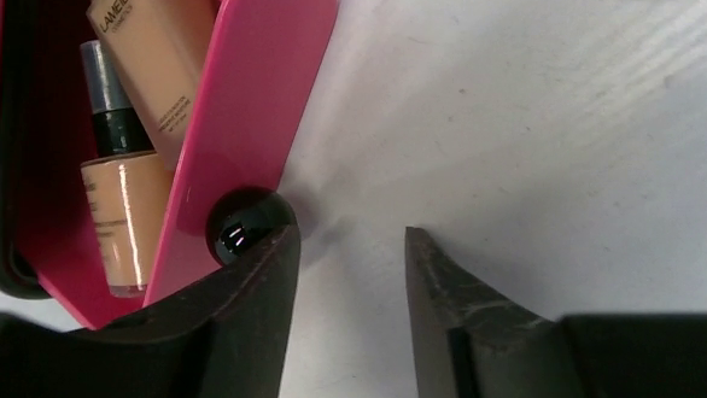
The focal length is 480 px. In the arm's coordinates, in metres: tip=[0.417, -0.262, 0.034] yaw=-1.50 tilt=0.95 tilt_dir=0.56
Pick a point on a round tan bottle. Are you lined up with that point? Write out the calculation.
Round tan bottle: at (128, 182)
Spot straight below the gripper: (375, 230)
Offset right in the picture ≈ -0.079 m
Offset up in the picture ≈ 0.015 m
Picture right, in the arm's axes = (cos(yaw), sin(yaw)) = (cos(-1.50), sin(-1.50)) = (0.071, -0.997)
Picture up, in the arm's axes = (-sin(yaw), cos(yaw)) = (0.997, 0.071)
Move = offset right × picture right + offset up × picture up = -0.079 × (0.071, -0.997) + 0.015 × (0.997, 0.071) = (0.009, 0.080) m
Goal = tip + move = (0.417, -0.262) + (0.009, 0.080) = (0.426, -0.182) m
Length of the move = √(0.009² + 0.080²) = 0.081 m
Lined up (within 0.02 m)? 0.081 ≥ 0.02, so no
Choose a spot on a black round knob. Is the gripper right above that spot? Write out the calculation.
Black round knob: at (246, 215)
Spot straight below the gripper: (375, 230)
Offset right in the picture ≈ -0.025 m
Offset up in the picture ≈ 0.007 m
Picture right, in the arm's axes = (cos(yaw), sin(yaw)) = (cos(-1.50), sin(-1.50)) = (0.071, -0.997)
Picture up, in the arm's axes = (-sin(yaw), cos(yaw)) = (0.997, 0.071)
Move = offset right × picture right + offset up × picture up = -0.025 × (0.071, -0.997) + 0.007 × (0.997, 0.071) = (0.005, 0.025) m
Goal = tip + move = (0.417, -0.262) + (0.005, 0.025) = (0.422, -0.237) m
Length of the move = √(0.005² + 0.025²) = 0.025 m
Lined up (within 0.02 m)? 0.025 ≥ 0.02, so no
